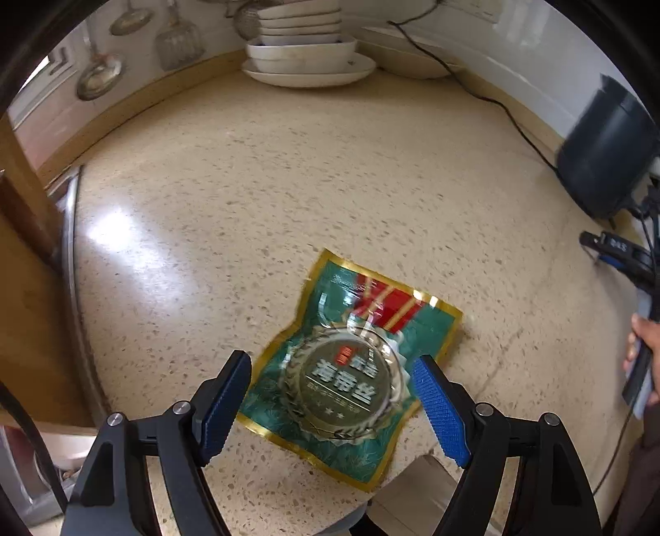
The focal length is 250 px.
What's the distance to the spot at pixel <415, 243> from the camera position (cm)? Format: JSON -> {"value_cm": 18.1}
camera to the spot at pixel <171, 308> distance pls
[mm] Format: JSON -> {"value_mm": 151}
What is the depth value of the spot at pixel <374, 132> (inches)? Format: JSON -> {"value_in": 9.6}
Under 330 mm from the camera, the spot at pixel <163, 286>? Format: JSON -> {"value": true}
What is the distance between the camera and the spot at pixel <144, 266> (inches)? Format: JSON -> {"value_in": 6.4}
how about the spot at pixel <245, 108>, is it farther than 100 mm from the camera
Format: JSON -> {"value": true}
